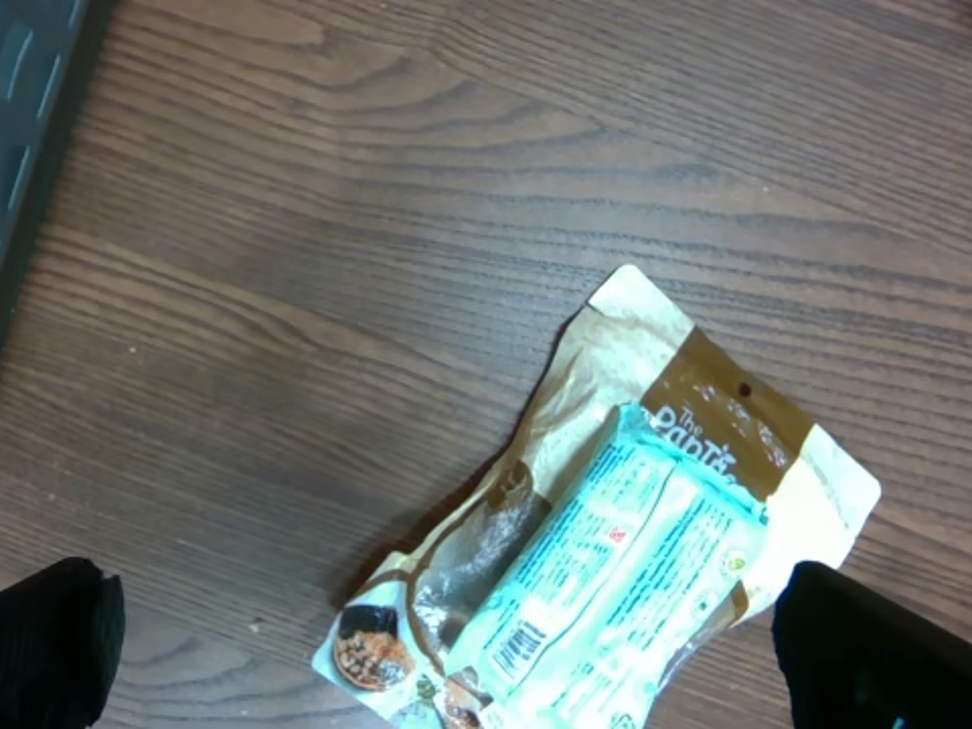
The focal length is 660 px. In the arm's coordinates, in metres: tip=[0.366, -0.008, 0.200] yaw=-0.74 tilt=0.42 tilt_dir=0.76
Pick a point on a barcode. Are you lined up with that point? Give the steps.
Barcode: at (519, 649)
Where the gripper would land: (410, 423)
Offset right in the image ≈ 0.042 m
Offset up in the image ≈ -0.082 m
Image right, in the arm's axes = (cos(yaw), sin(yaw)) = (cos(-0.74), sin(-0.74)) = (0.738, -0.674)
Image up, in the arm's axes = (-sin(yaw), cos(yaw)) = (0.674, 0.738)
Move = offset right × image right + offset up × image up = 0.042 × (0.738, -0.674) + (-0.082) × (0.674, 0.738) = (-0.024, -0.089) m
Goal = tip + move = (0.366, -0.008) + (-0.024, -0.089) = (0.342, -0.097) m
Length of the move = √((-0.024)² + (-0.089)²) = 0.092 m
Lined up (within 0.02 m)? 0.092 ≥ 0.02, so no
